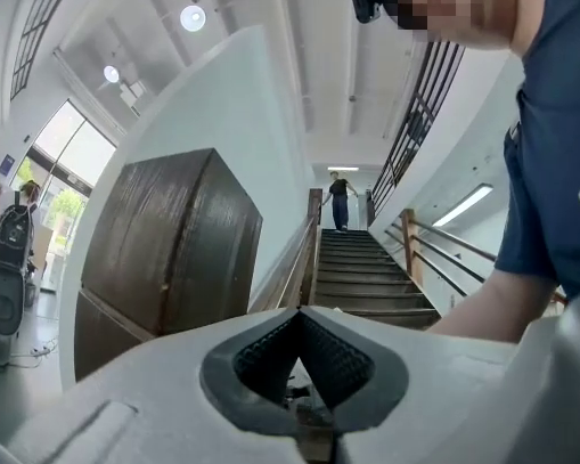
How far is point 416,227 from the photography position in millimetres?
1995

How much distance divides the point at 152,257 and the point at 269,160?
68.6 centimetres

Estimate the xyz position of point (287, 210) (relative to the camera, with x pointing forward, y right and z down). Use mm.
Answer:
(1117, -16, -142)

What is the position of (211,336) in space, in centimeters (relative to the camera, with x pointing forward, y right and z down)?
(7.3, -3.8, 5.0)

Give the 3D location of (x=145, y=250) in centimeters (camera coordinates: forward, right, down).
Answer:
(10.6, -10.4, 1.4)

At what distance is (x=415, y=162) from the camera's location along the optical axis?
1.688m

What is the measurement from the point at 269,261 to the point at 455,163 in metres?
1.956

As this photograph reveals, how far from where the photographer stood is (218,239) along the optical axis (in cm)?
14.9

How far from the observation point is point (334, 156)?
4.338 m

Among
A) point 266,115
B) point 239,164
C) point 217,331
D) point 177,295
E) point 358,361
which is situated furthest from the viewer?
point 266,115

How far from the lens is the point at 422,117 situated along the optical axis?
5.215 feet

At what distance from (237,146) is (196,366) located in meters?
0.496

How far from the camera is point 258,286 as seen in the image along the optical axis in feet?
2.186

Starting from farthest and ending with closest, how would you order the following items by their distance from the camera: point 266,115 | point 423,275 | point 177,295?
point 423,275 > point 266,115 > point 177,295

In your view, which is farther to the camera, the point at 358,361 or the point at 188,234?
the point at 188,234

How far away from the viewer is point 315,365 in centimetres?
8.8

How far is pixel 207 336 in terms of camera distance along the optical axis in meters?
0.073

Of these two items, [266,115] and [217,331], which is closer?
[217,331]

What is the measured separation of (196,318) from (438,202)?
3008 millimetres

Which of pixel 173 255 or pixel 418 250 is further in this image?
pixel 418 250

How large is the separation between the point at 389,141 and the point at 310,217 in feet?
13.033

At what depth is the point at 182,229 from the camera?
11.0 centimetres

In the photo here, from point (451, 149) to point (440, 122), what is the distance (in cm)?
32.5
